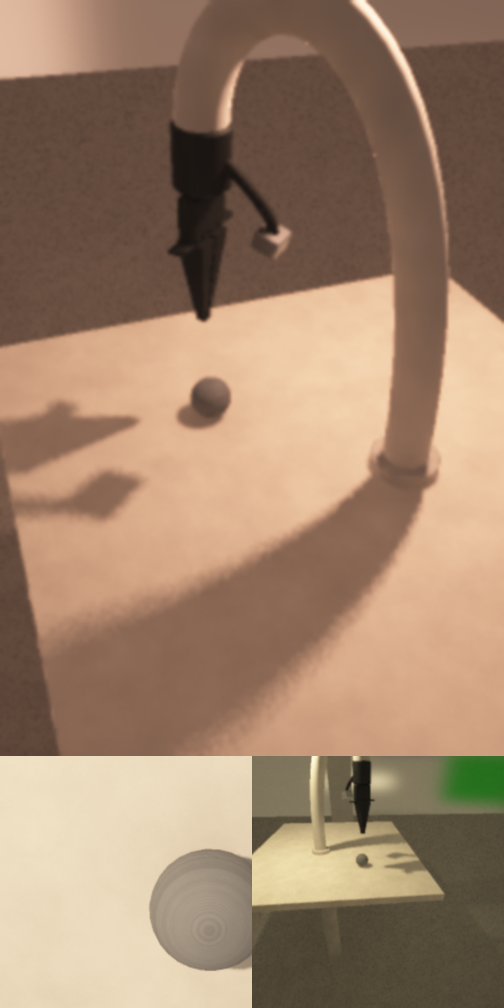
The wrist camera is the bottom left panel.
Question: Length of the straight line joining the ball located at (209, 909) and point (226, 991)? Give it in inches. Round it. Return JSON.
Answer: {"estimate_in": 3}

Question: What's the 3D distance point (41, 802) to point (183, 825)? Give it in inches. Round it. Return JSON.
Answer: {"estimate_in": 3}

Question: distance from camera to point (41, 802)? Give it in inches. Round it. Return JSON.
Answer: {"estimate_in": 11}

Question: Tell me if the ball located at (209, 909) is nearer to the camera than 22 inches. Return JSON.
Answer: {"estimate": true}

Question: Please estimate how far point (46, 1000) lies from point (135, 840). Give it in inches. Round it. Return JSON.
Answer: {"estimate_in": 4}

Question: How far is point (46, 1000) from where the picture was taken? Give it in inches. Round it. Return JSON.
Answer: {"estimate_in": 12}

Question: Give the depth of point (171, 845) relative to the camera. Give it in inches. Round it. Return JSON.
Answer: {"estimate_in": 11}

